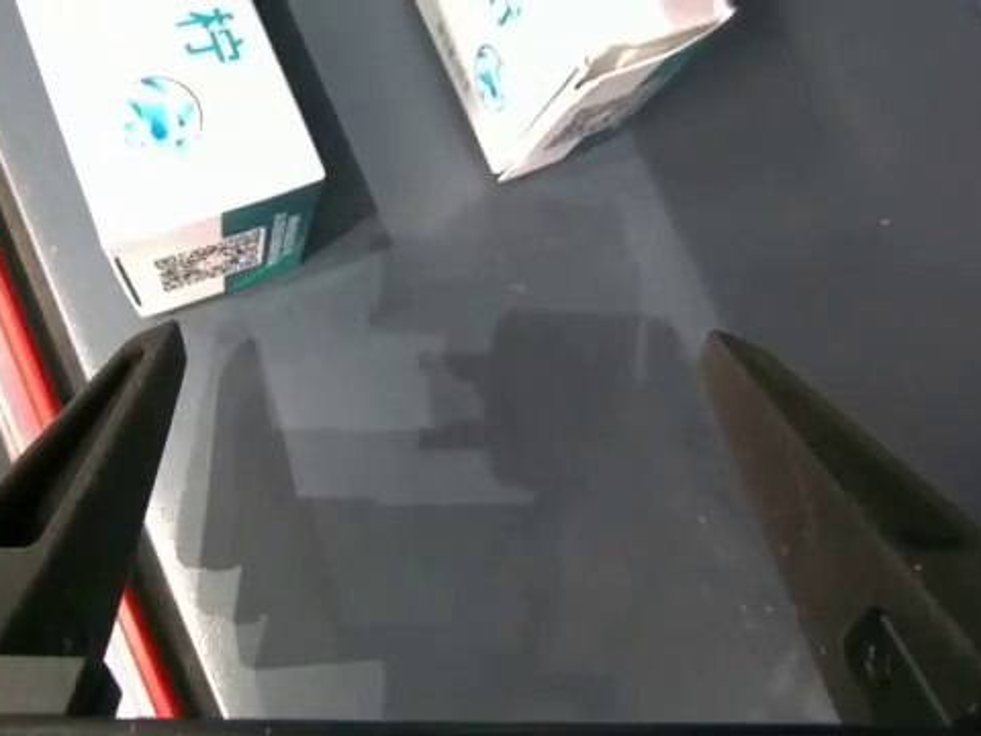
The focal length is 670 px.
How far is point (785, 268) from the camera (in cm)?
19.6
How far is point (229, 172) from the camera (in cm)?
11.4
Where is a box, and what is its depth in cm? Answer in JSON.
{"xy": [201, 172], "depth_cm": 11.3}
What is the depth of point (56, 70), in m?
0.11
